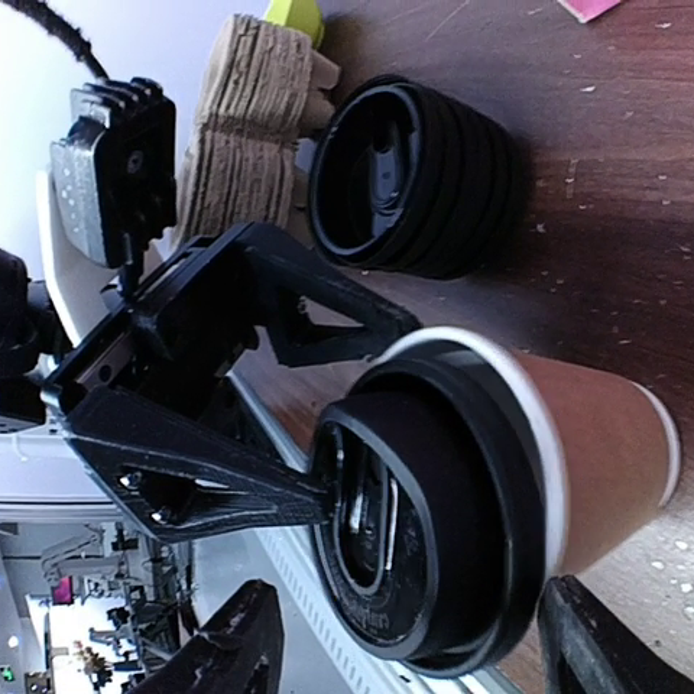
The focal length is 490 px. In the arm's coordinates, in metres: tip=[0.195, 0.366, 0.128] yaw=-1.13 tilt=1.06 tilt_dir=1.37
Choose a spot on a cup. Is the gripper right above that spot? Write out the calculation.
Cup: at (599, 437)
Going straight down, the gripper lands at: (431, 601)
Offset right in the image ≈ 0.010 m
Offset up in the image ≈ 0.034 m
Image right, in the arm's axes = (cos(yaw), sin(yaw)) = (cos(-1.13), sin(-1.13)) = (0.427, -0.904)
Image up, in the arm's axes = (-sin(yaw), cos(yaw)) = (0.904, 0.427)
Move = offset right * image right + offset up * image up = 0.010 * (0.427, -0.904) + 0.034 * (0.904, 0.427) = (0.035, 0.005) m
New position = tip + move = (0.195, 0.366) + (0.035, 0.005) = (0.230, 0.371) m
Distance to move = sqrt(0.035^2 + 0.005^2) = 0.035 m
Lined up (within 0.02 m)? 0.035 >= 0.02, so no
